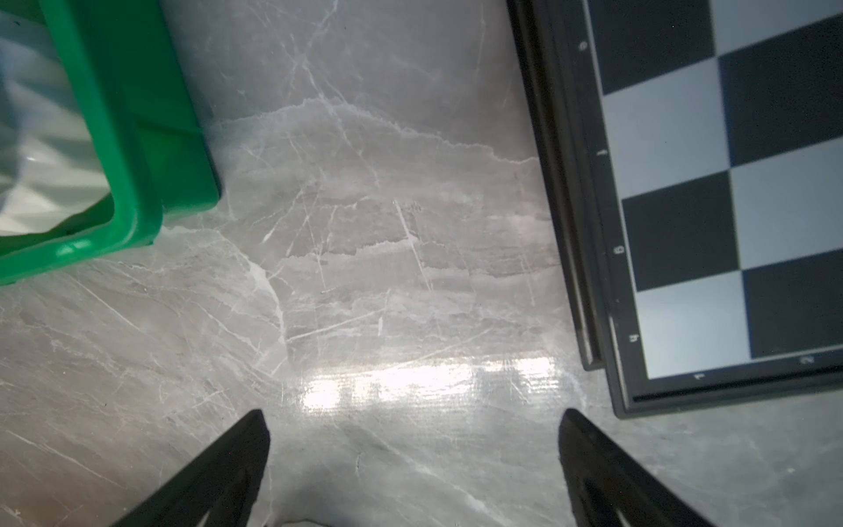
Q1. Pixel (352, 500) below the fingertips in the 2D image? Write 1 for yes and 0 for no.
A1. 1

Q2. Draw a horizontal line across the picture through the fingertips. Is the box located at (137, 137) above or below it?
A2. above

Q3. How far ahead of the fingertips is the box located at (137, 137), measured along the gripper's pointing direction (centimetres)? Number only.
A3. 6.8

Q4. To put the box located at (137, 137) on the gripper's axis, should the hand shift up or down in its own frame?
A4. up

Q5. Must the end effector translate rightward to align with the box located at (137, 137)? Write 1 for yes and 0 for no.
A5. 0

